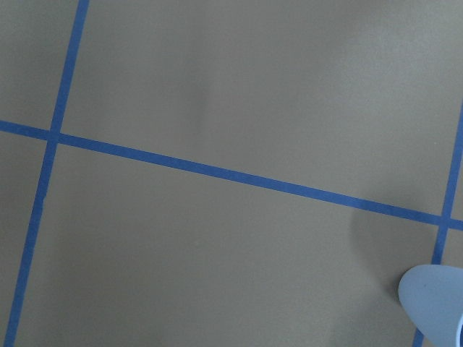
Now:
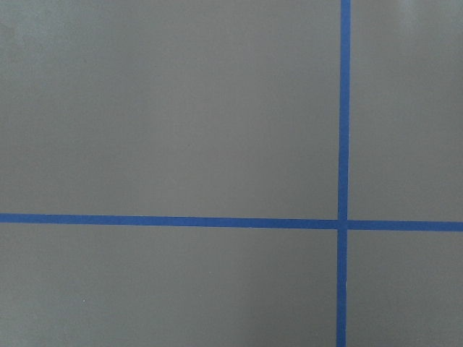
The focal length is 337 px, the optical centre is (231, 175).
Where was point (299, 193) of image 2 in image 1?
[14, 94]
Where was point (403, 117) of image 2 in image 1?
[140, 37]
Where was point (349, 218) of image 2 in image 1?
[61, 131]
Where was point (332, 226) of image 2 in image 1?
[42, 136]
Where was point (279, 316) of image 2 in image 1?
out of view
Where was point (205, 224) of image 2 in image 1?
out of view
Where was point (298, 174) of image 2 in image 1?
[18, 74]
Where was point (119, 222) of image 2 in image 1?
out of view
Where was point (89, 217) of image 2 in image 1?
out of view
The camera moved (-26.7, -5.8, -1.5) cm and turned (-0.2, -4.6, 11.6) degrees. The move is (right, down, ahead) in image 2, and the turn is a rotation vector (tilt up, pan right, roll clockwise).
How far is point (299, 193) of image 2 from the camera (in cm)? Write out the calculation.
Match in image 1: (14, 94)
Lens distortion: small
Corrected for the turn = (14, 94) rotated by (0.2, 4.6, -11.6) degrees = (39, 137)
Shift in x = 39 - 299 = -260 px
Pixels from centre = 39 - 231 = -192 px
Depth = (focal length × move right - pixels from centre × move ahead) / shift = (337 × (-26.7) - (-192) × (-1.5)) / (-260) = (-8997.9 - 288) / (-260) = -9285.9 / (-260) = 35.7 cm
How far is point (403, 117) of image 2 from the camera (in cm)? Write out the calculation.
Match in image 1: (140, 37)
Lens distortion: small
Corrected for the turn = (140, 37) rotated by (0.2, 4.6, -11.6) degrees = (143, 57)
Shift in x = 143 - 403 = -260 px
Pixels from centre = 143 - 231 = -88 px
Depth = (focal length × move right - pixels from centre × move ahead) / shift = (337 × (-26.7) - (-88) × (-1.5)) / (-260) = (-8997.9 - 132) / (-260) = -9129.9 / (-260) = 35.1 cm
